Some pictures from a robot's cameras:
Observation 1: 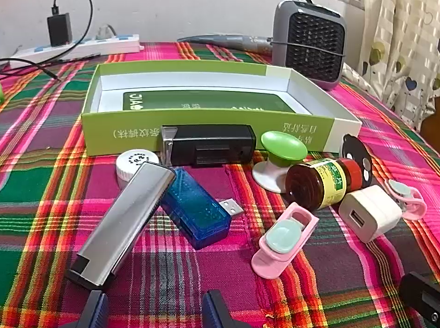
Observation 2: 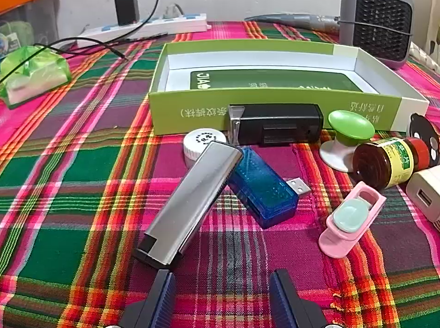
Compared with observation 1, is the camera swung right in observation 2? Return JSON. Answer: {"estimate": "no"}
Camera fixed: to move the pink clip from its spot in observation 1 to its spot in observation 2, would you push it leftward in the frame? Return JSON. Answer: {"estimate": "no"}
